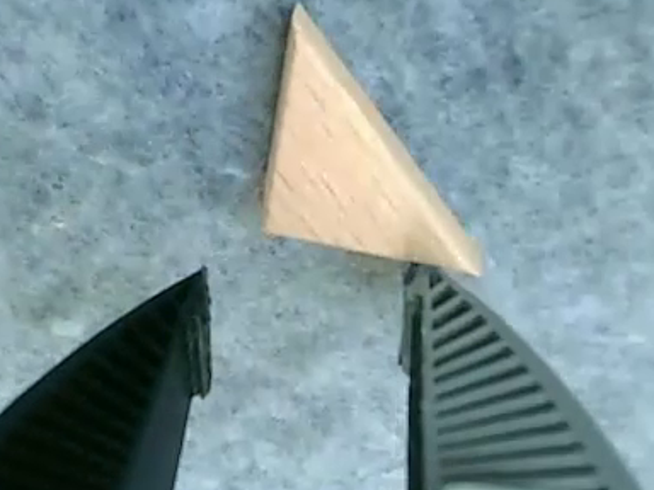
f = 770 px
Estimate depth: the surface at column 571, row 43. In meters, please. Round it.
0.11 meters.
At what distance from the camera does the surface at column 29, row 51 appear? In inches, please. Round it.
4 inches.
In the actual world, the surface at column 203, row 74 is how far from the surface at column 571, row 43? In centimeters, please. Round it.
5 centimeters.
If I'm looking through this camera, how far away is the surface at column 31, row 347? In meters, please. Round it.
0.15 meters.
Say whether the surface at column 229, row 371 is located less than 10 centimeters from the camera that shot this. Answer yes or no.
No.
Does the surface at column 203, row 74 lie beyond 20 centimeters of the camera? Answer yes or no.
No.
